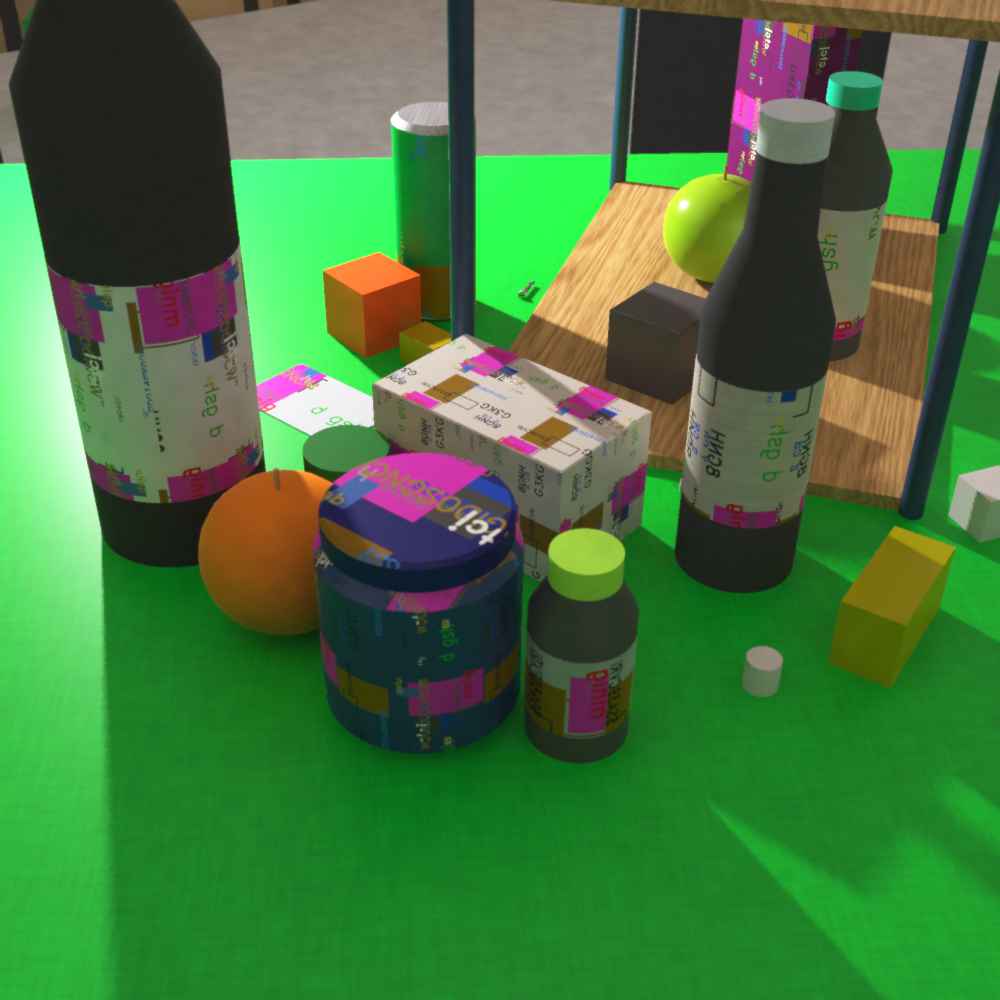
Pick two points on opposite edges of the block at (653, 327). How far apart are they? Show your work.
True span ~ 6.8 cm
Edge pixels: (644, 393), (660, 284)
Span in pixels = sqrt((660 - 644)**2 + (393 - 284)**2) = 110 px
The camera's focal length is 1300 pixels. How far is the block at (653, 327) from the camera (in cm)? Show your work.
Distance = focal length * true span / span in pixels = 1300 * 6.8 / 110 = 80.4 cm
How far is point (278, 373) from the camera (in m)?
0.81
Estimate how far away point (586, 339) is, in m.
0.84
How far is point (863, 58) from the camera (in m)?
2.52
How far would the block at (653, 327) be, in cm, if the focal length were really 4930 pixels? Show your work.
Distance = focal length * true span / span in pixels = 4930 * 6.8 / 110 = 304.8 cm
